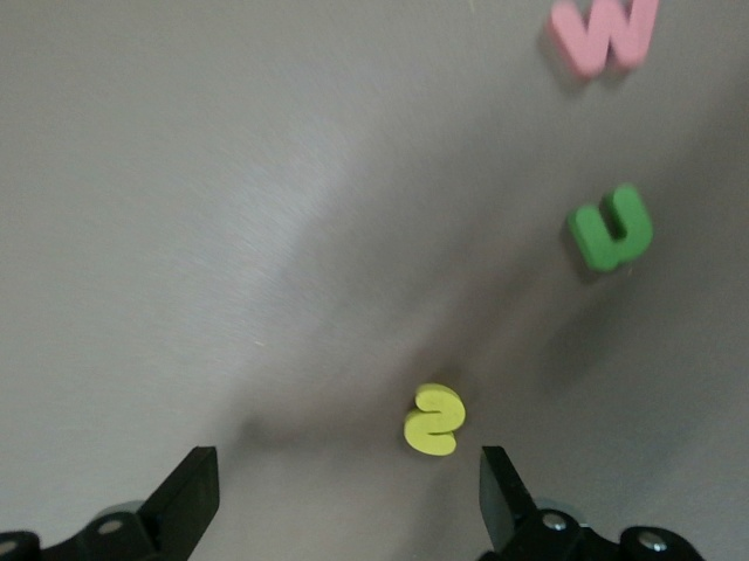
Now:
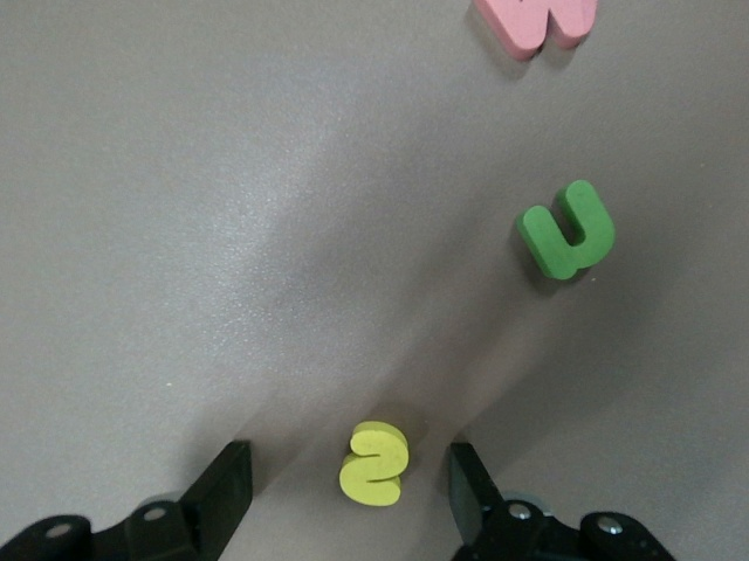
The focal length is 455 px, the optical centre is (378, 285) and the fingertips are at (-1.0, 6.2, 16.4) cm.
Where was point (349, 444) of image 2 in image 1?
[414, 400]
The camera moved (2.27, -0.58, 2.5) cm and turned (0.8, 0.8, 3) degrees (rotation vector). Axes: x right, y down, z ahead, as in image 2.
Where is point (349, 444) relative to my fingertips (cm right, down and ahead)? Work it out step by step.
Same point in image 1: (414, 400)
Lens distortion: small
Corrected for the turn = (414, 400) rotated by (-0.8, -0.8, -3) degrees = (414, 405)
Shift in x = 414 - 349 = 65 px
Pixels from centre = 414 - 378 = 36 px
Depth = (focal length * move right - pixels from centre * move ahead) / shift = (455 * 2.27 - 36 * 2.5) / 65 = (1032.85 - 90) / 65 = 942.85 / 65 = 14.5 cm
Right of the camera = (x - centre x) * depth / focal length = (349 - 378) * 14.5 / 455 = -0.9 cm
Down from the camera = (y - centre y) * depth / focal length = (444 - 285) * 14.5 / 455 = 5.1 cm
Offset = (right, down, depth) - fingertips = (-0.9, 5.1, 14.5) - (-1.0, 6.2, 16.4) = (0.1, -1.1, -1.9) cm
Is that point where the fingertips would close? maybe
